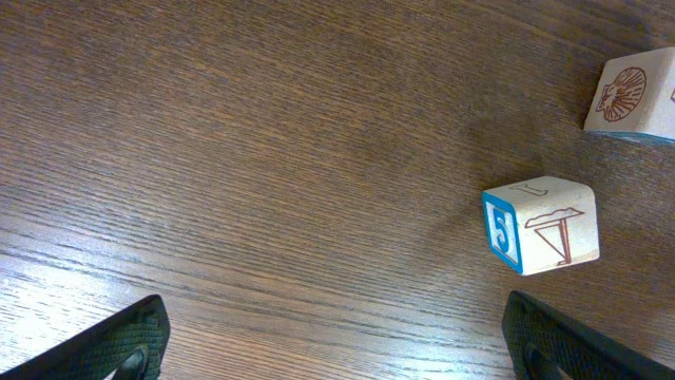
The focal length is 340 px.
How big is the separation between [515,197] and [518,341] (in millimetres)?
66

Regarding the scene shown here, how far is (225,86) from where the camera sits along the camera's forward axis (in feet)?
0.48

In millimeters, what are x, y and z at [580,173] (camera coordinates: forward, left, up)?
(157, -112, 8)

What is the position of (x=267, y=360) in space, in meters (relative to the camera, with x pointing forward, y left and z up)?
(0.173, 0.036, -0.086)

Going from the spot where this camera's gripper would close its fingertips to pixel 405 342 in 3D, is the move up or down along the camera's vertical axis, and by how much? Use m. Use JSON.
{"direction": "down", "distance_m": 0.043}

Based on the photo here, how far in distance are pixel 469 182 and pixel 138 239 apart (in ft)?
0.51

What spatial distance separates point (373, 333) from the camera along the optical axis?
171 mm

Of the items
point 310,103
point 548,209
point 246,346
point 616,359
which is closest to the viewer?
point 616,359

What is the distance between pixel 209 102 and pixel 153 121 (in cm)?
2.6

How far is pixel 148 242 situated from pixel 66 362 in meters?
0.11

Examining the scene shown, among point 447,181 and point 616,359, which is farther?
point 447,181

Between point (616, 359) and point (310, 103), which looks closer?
point (616, 359)

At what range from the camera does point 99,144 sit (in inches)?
5.90

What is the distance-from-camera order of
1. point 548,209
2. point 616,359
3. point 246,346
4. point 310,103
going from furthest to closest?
point 246,346, point 310,103, point 548,209, point 616,359

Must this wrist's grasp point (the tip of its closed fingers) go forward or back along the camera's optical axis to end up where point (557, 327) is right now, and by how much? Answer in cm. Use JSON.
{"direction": "back", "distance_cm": 2.2}

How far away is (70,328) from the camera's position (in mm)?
167

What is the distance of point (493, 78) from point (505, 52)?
1.2cm

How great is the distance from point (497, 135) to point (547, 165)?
0.03 meters

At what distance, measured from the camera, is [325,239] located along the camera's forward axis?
161mm

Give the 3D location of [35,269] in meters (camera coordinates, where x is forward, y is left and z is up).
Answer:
(0.161, 0.144, -0.037)

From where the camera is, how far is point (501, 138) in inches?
6.04

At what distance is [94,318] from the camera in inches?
6.54

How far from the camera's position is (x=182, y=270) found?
163mm

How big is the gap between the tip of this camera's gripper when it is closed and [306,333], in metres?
0.09

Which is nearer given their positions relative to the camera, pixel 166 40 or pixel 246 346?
pixel 166 40

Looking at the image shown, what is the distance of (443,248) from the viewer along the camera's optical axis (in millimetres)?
163

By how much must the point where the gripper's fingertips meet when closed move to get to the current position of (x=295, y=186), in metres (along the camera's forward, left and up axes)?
(0.061, 0.018, 0.036)
